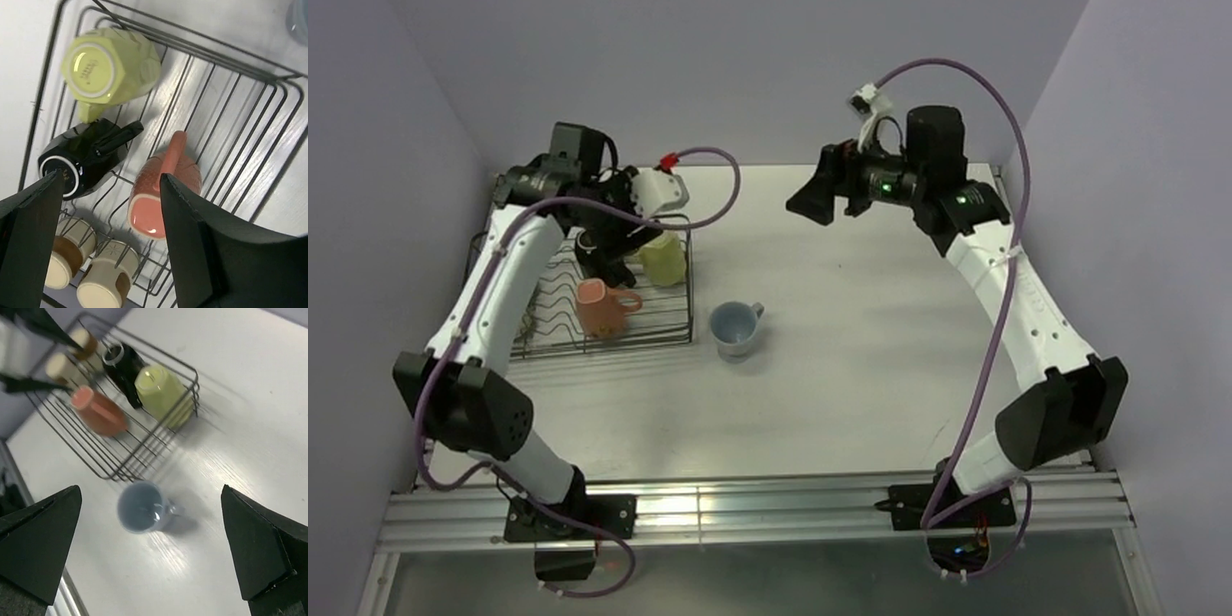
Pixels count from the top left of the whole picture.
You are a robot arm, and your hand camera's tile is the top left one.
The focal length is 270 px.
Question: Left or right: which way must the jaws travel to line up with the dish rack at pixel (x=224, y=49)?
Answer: Confirmed: right.

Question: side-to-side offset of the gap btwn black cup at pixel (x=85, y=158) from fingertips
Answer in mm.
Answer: Looks like 34 mm left.

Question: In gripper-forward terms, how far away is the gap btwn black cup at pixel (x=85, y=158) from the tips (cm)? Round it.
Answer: 9 cm in the pointing direction.

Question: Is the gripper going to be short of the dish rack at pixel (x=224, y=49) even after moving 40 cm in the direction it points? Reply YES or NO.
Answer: NO

